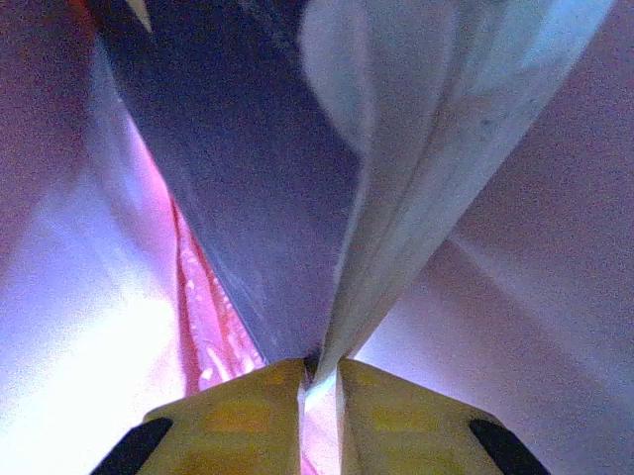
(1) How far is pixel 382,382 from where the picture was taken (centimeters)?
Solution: Somewhere near 7.5 cm.
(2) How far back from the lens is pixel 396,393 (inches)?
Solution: I'd estimate 2.8 in.
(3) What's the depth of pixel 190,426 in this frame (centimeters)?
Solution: The depth is 6.4 cm.
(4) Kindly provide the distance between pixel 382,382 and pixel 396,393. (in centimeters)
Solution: 0.4 cm or so.
